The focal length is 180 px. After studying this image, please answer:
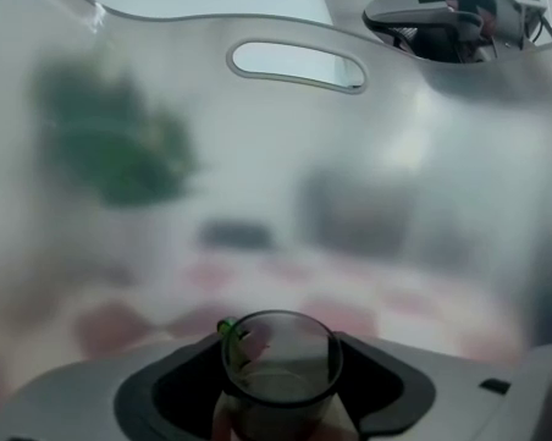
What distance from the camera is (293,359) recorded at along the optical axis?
8.0 centimetres

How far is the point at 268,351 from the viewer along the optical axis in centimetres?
8.5

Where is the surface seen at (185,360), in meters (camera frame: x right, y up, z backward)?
(-0.035, -0.052, -0.053)

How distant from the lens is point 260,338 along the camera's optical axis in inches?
3.40

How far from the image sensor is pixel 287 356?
0.082 meters

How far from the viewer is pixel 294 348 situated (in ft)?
0.269

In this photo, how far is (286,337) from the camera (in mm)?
85

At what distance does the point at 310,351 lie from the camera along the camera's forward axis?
7.8 centimetres

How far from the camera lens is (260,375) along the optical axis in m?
0.078

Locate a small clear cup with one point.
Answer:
[279,380]
